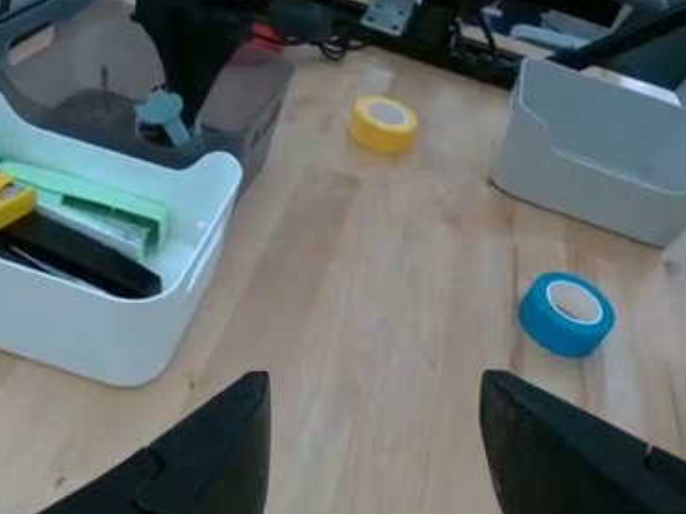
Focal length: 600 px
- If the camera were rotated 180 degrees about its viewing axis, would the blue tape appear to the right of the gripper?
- no
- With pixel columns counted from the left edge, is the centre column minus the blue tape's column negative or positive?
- negative
